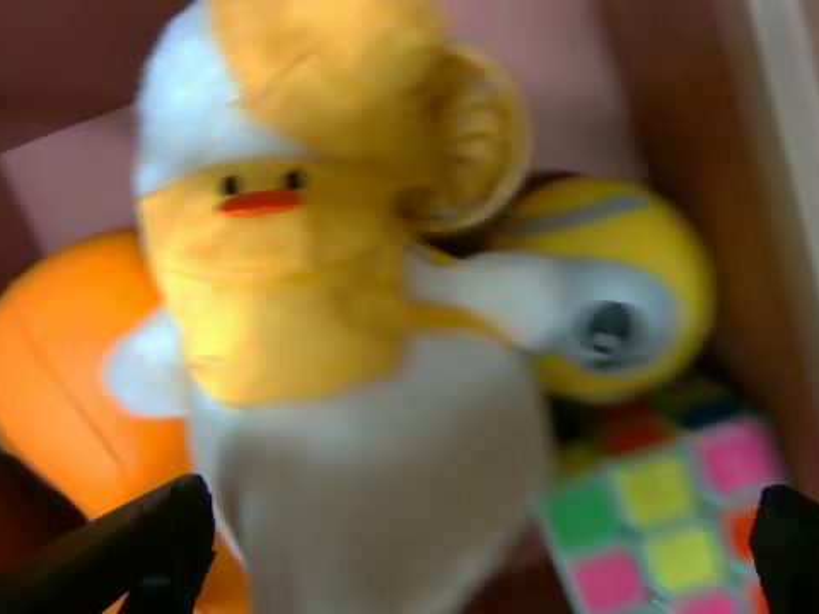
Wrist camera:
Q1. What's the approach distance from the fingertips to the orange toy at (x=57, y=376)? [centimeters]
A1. Approximately 3 cm.

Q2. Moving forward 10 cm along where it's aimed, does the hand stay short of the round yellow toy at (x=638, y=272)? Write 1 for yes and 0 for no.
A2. 0

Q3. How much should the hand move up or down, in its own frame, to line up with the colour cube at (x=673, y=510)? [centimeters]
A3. Down: 3 cm.

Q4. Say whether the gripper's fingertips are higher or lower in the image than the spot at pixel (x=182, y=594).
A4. Higher.

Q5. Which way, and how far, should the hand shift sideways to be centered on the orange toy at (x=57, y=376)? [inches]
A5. Left: 4 in.

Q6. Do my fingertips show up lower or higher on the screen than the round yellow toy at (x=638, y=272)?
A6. Lower.

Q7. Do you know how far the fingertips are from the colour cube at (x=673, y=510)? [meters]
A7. Approximately 0.06 m.

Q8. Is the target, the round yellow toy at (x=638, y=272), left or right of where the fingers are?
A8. Right.

